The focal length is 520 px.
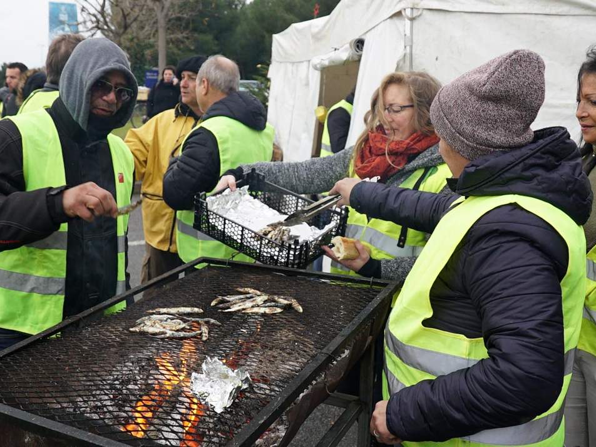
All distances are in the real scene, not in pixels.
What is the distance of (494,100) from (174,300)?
4.80 feet

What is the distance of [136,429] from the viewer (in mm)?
1316

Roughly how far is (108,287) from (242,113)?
143cm

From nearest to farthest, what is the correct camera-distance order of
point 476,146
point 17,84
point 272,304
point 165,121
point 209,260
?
1. point 476,146
2. point 272,304
3. point 209,260
4. point 165,121
5. point 17,84

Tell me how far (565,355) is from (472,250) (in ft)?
1.41

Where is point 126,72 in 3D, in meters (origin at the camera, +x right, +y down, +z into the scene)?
(-0.81, -0.71, 2.45)

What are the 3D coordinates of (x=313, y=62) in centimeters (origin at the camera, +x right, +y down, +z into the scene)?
(22, -219, 699)

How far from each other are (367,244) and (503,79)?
126 cm

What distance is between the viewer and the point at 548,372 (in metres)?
1.25

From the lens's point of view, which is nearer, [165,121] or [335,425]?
[335,425]

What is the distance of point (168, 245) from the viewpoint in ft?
13.1

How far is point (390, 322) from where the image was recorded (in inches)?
66.7

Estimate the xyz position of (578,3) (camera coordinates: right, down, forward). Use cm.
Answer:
(186, -146, 341)

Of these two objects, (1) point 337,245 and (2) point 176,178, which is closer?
(1) point 337,245

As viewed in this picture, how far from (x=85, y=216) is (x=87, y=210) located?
0.9 inches

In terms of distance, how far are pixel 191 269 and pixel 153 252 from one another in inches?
64.1

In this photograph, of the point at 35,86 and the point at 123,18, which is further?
the point at 123,18

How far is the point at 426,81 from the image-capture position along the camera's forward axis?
2473mm

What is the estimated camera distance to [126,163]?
267 cm

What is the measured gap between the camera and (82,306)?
234 cm

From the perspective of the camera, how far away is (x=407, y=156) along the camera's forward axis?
2445 millimetres

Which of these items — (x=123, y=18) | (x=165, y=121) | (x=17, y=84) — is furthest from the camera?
(x=123, y=18)

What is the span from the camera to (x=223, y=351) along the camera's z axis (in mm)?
1735
